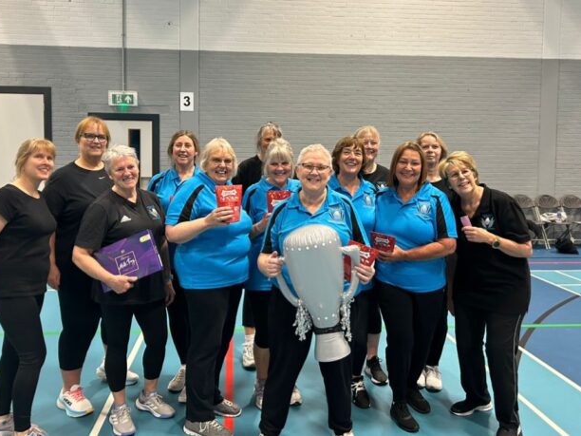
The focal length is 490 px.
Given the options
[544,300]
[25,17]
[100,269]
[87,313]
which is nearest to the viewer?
[100,269]

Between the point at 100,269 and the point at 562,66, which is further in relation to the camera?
the point at 562,66

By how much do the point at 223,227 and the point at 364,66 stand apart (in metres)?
8.18

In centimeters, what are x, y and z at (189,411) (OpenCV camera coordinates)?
(-65, 124, 314)

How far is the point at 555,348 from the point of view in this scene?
4.85 meters

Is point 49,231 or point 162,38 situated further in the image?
point 162,38

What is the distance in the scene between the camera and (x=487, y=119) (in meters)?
10.6

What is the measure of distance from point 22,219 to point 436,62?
9.42m

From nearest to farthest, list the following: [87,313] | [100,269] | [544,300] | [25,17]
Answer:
[100,269] < [87,313] < [544,300] < [25,17]

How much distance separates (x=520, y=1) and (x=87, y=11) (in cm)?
887

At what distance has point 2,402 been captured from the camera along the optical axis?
305 cm

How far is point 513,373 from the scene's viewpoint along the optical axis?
10.2 ft

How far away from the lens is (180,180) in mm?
3997

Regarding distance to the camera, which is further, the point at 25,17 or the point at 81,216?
the point at 25,17

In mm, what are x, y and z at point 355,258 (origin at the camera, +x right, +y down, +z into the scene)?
(335, 211, 2549)

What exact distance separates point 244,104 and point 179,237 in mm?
7683

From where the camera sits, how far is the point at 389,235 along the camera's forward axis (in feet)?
10.6

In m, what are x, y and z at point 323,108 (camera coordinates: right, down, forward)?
(0.68, -2.28, 10.27)

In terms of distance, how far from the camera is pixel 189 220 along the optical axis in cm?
292

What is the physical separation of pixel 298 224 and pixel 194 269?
729mm

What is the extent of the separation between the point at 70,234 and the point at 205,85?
7371 millimetres

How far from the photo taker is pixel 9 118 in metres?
9.71

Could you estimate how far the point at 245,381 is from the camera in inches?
161
